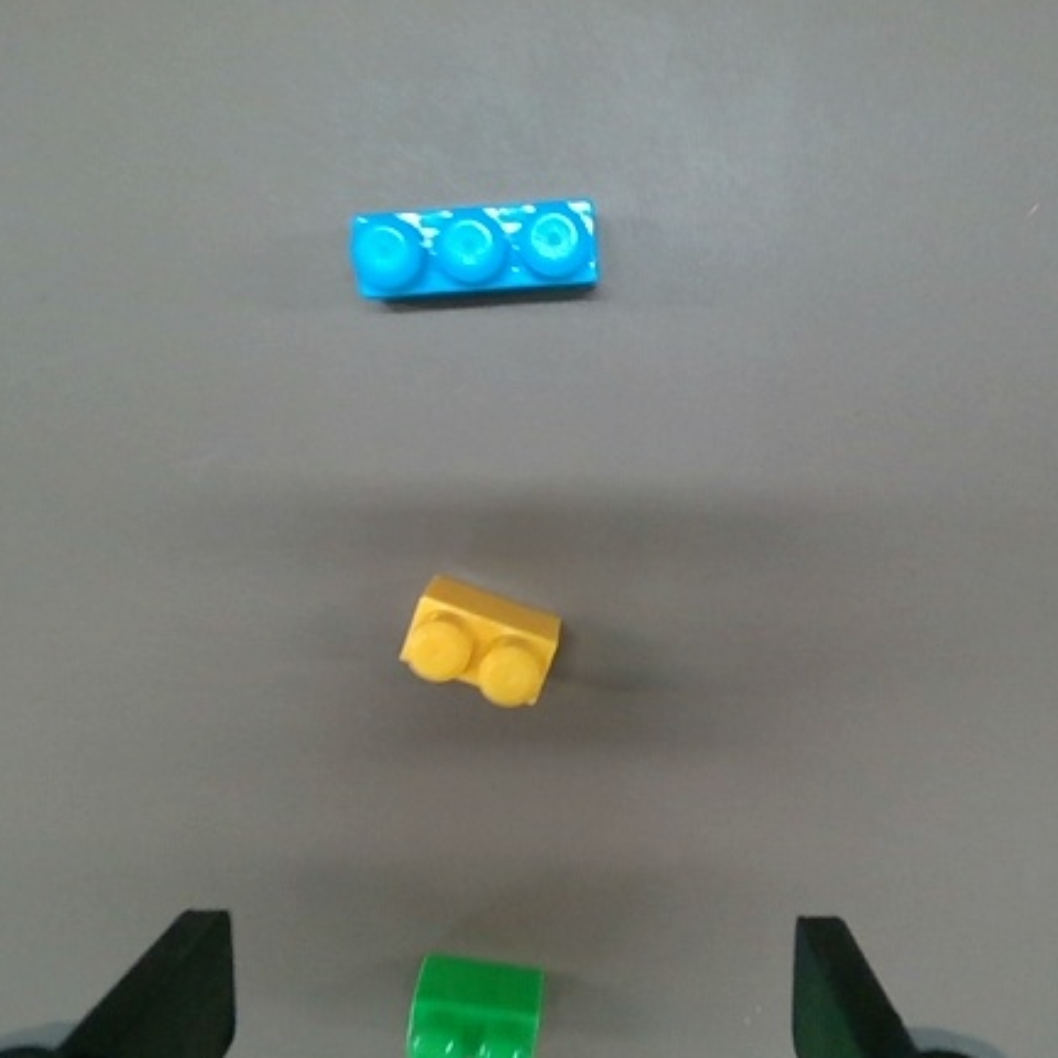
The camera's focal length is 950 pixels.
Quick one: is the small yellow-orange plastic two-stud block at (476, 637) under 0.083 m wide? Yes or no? yes
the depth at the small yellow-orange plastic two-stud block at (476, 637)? 41.2 cm
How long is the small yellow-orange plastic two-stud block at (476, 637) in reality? 6.3 cm
